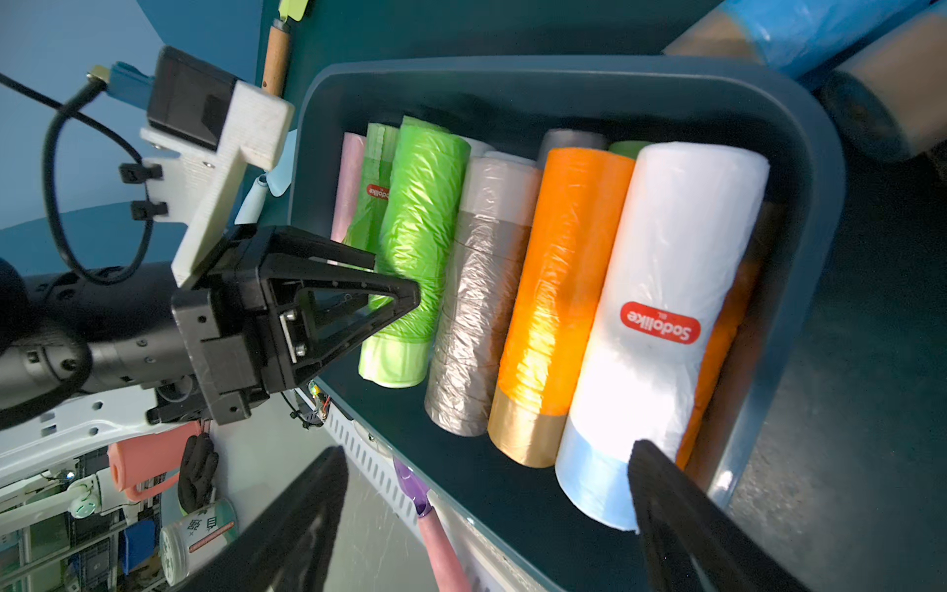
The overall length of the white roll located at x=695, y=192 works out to 14.6 cm.
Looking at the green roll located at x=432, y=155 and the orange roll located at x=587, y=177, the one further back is the green roll.
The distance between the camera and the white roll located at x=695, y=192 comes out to 12.1 cm.
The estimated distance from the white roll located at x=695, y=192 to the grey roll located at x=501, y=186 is 8.5 cm.
